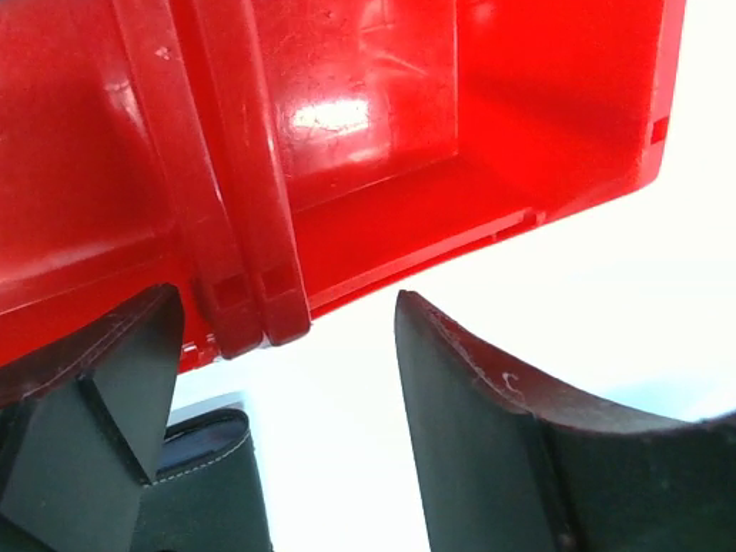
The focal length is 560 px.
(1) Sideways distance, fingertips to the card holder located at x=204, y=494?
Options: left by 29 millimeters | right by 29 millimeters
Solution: left by 29 millimeters
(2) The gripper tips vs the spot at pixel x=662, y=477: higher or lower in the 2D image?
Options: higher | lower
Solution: higher
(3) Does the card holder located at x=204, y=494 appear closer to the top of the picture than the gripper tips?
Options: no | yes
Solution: no
